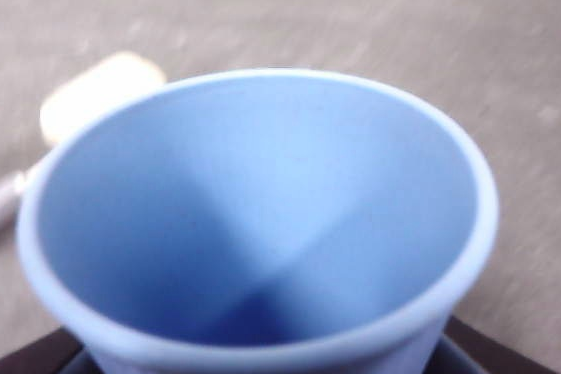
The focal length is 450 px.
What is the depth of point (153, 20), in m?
0.50
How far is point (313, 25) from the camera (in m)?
0.45
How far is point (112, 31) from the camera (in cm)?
48.1
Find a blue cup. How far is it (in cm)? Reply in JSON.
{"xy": [256, 240], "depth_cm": 12.6}
